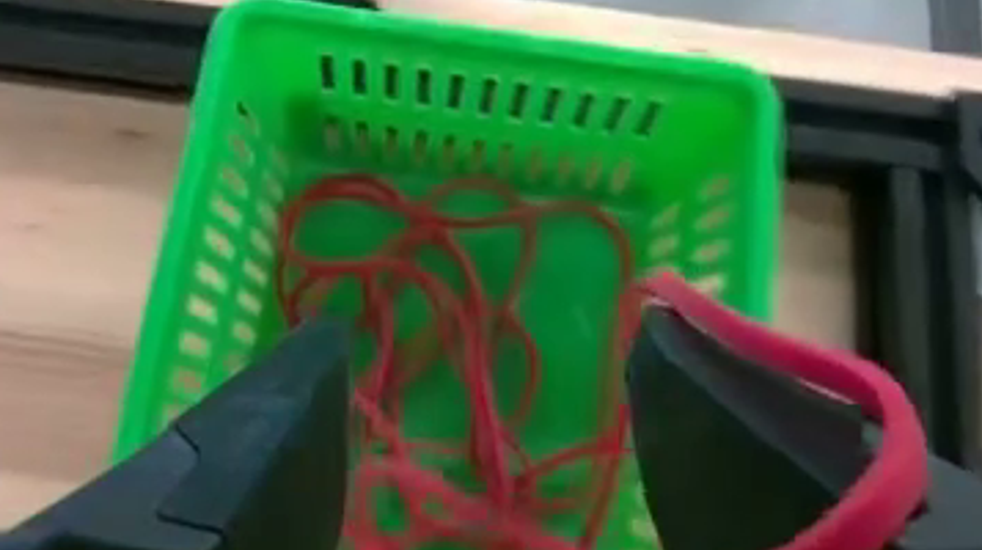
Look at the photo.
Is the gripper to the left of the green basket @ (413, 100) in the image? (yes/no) no
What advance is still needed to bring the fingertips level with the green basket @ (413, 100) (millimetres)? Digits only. 99
